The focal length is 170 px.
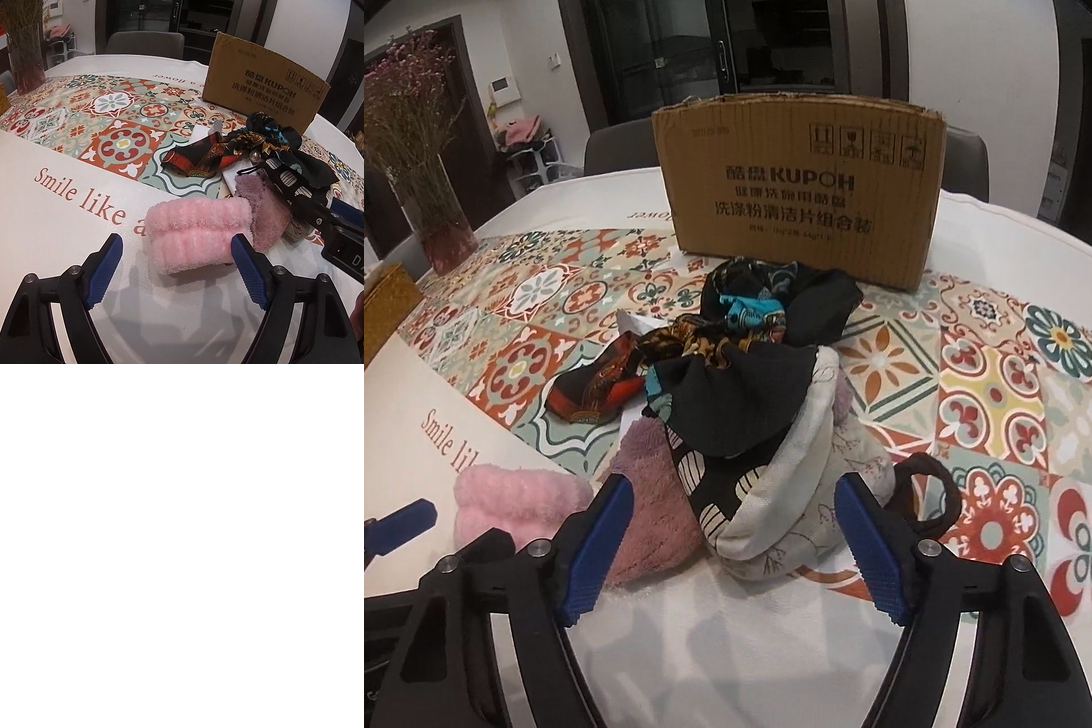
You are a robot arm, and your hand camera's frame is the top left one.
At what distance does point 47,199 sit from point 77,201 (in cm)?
4.3

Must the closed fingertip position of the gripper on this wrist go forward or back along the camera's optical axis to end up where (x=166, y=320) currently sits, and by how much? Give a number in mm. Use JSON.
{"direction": "back", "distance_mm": 19}

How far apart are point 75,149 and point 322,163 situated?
31.4 cm

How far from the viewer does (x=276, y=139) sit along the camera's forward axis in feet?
0.633

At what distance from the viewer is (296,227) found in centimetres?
15.4

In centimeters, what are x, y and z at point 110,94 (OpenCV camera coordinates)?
(-14.8, -18.4, 30.3)

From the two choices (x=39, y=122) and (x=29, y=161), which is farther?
(x=39, y=122)

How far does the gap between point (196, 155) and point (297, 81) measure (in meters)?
0.245

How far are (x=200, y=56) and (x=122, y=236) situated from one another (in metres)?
3.493

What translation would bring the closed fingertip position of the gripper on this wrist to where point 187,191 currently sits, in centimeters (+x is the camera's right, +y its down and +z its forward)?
(1.0, -3.1, 6.1)

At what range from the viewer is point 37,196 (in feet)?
0.505

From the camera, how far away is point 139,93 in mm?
319

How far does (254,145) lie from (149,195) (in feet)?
0.471

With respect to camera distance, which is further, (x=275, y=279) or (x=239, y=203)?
(x=239, y=203)

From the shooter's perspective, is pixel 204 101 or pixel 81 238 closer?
pixel 81 238

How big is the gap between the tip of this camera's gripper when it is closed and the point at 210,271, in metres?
0.052

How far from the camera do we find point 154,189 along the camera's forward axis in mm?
185

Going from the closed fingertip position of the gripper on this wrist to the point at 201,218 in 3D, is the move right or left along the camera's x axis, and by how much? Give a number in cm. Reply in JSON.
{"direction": "right", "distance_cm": 1.8}

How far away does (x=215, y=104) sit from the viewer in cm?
32.5

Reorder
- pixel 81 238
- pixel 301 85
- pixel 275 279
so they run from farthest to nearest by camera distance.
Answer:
pixel 301 85
pixel 81 238
pixel 275 279

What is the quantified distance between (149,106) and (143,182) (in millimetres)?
169

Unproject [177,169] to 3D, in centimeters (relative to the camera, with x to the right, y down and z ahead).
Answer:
(-0.5, -1.5, 20.6)

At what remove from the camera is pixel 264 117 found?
0.216 m

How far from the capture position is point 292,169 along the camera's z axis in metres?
0.155

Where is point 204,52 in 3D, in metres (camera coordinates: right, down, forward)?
(0.448, -2.423, 2.529)

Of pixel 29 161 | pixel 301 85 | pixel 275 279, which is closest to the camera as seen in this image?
pixel 275 279

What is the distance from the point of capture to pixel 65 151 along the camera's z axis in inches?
7.88
